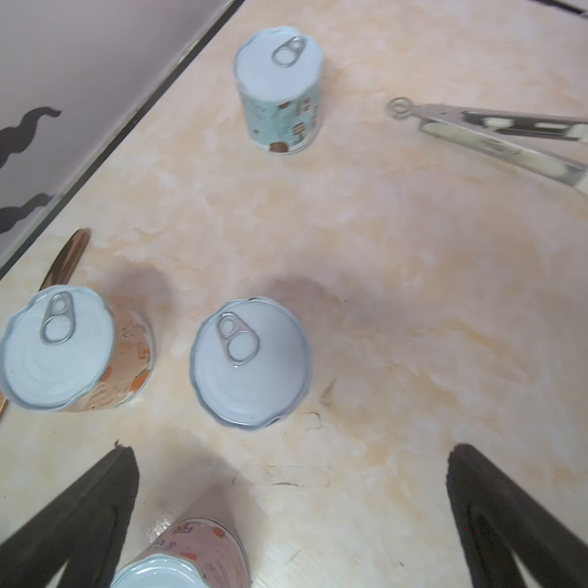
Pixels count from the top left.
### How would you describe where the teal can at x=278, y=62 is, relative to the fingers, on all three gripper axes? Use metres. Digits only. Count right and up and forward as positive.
(-0.004, 0.115, 0.254)

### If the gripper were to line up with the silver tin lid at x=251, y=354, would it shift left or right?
left

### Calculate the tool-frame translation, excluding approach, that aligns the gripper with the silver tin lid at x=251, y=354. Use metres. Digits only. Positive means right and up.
(-0.020, -0.040)

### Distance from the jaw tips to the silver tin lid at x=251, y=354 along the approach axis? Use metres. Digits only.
0.099

